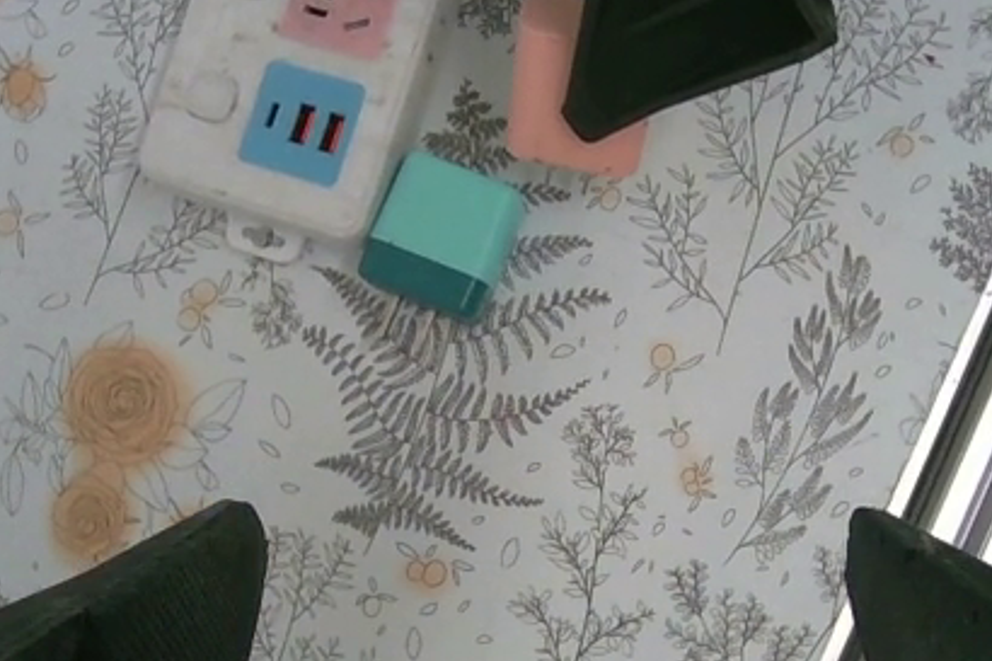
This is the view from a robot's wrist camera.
gripper needs to line up with the teal cube near x=441, y=240. which way should it move sideways, left or right?
1: left 2: right
1
In camera terms, the target is the pink cube near x=548, y=15: what left/right, up/down and forward/back move should the teal cube near x=441, y=240 make to get there?
1: right: 3 cm; up: 6 cm; back: 2 cm 2: right: 3 cm; down: 6 cm; back: 2 cm 3: left: 3 cm; up: 6 cm; back: 2 cm 4: left: 3 cm; down: 6 cm; back: 2 cm
1
